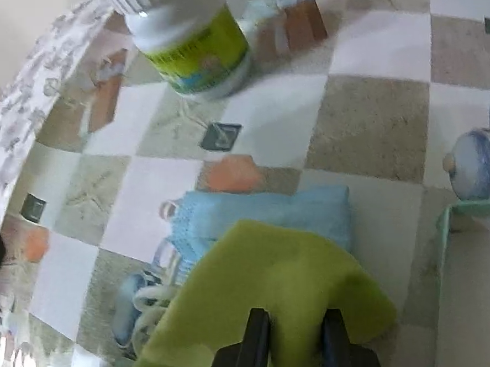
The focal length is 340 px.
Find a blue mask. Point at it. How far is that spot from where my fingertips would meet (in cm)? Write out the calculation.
Where the fingertips would meet: at (291, 322), depth ≈ 12.9 cm
Blue mask: at (204, 215), depth ≈ 16.3 cm
Ahead = object depth - fingertip depth = 16.3 - 12.9 = 3.4 cm
Right of the fingertips ≈ -4.2 cm
Down from the fingertips ≈ -4.3 cm
Straight-line distance = √(ahead² + right² + down²) = √(3.4² + (-4.2)² + (-4.3)²) = 6.9 cm
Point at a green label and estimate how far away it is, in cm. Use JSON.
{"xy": [195, 65], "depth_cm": 17.9}
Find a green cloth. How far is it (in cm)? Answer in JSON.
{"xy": [293, 275], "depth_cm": 12.3}
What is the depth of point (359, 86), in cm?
18.5
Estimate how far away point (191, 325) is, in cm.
13.4
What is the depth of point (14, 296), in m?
0.211
